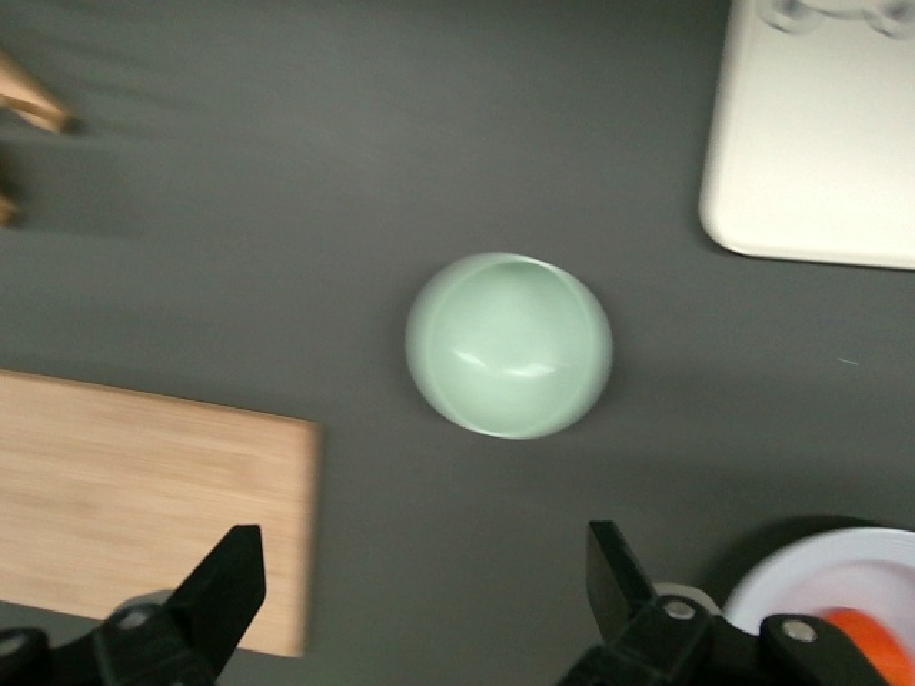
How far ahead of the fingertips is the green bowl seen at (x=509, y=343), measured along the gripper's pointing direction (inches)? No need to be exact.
11 in
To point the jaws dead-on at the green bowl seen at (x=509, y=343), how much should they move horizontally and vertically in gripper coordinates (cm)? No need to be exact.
5 cm to the right and 4 cm up
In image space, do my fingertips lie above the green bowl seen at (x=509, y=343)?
no
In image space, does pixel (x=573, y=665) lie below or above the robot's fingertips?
below
